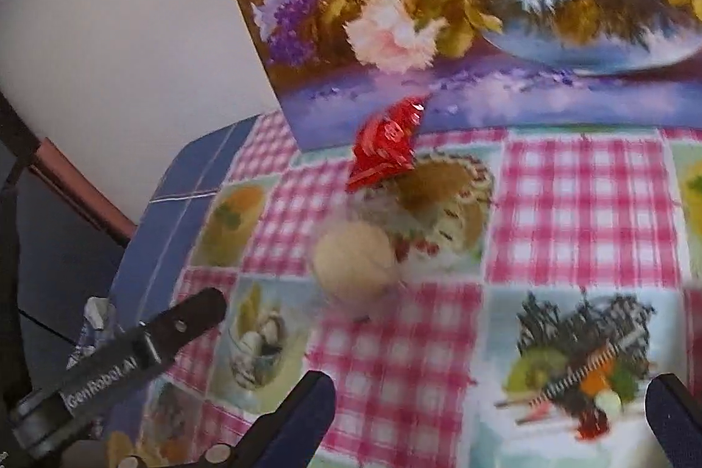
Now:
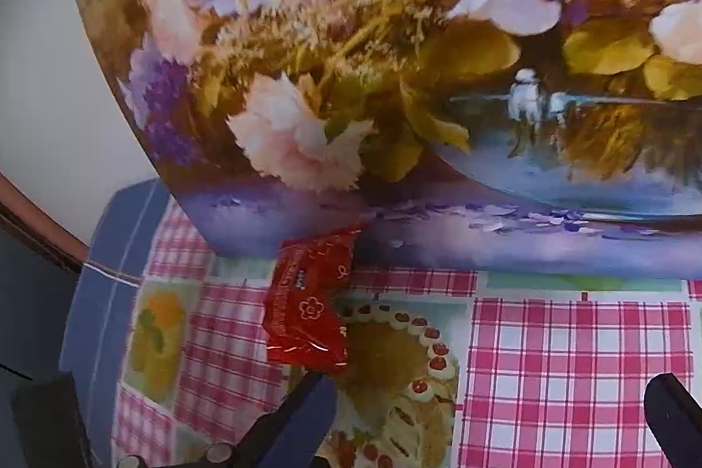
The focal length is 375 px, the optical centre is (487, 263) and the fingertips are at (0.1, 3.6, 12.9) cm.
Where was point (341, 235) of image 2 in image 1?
[416, 100]
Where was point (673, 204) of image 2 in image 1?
[629, 60]
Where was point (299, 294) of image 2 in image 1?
[386, 123]
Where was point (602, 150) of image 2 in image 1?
[578, 26]
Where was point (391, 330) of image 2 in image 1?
[445, 164]
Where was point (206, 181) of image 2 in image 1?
[312, 76]
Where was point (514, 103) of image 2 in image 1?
[525, 2]
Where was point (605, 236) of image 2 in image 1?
[591, 88]
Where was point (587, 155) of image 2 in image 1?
[570, 30]
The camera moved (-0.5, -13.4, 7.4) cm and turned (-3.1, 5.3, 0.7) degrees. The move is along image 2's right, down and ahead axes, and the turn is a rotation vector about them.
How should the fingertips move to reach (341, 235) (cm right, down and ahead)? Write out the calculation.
Match in image 1: (416, 100)
Lens distortion: too large to triangulate
Depth by eye ≈ 19.2 cm
Right of the camera ≈ -7.9 cm
Down from the camera ≈ -1.5 cm
Offset = (right, down, depth) - fingertips = (-7.9, -1.5, 19.2) - (0.1, 3.6, 12.9) = (-8.0, -5.1, 6.3) cm
Is that point where the fingertips would close? no
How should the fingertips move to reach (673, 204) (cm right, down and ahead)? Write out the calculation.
Match in image 1: (629, 60)
Lens distortion: too large to triangulate
Depth by eye ≈ 15.6 cm
Right of the camera ≈ 8.6 cm
Down from the camera ≈ -2.7 cm
Offset = (right, down, depth) - fingertips = (8.6, -2.7, 15.6) - (0.1, 3.6, 12.9) = (8.5, -6.3, 2.7) cm
Is that point where the fingertips would close? no
